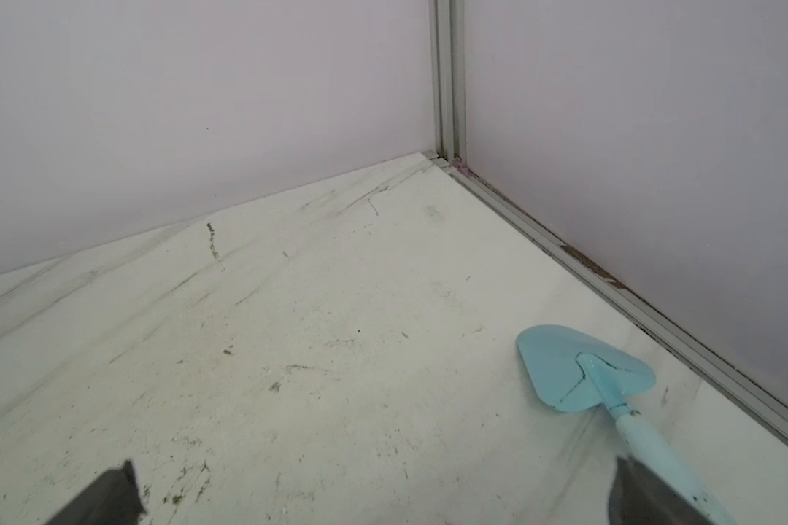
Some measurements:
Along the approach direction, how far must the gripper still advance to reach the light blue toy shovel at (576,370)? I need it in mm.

166 mm

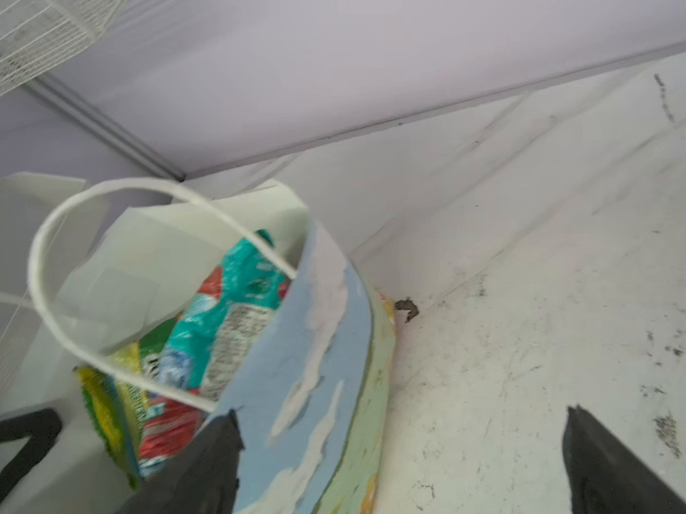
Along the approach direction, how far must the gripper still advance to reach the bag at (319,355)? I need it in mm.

109 mm

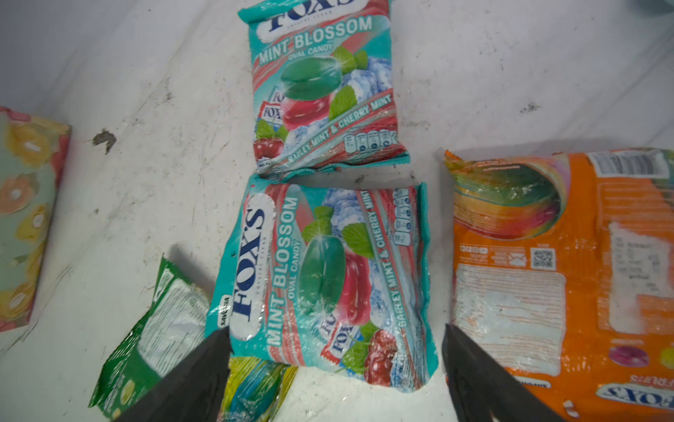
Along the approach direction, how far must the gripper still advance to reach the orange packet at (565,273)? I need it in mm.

45 mm

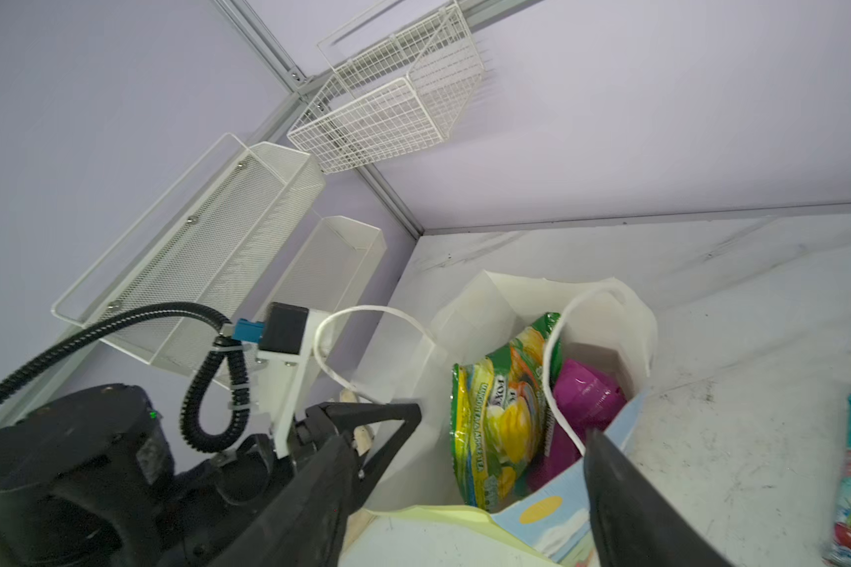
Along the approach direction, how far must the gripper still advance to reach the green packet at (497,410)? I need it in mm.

138 mm

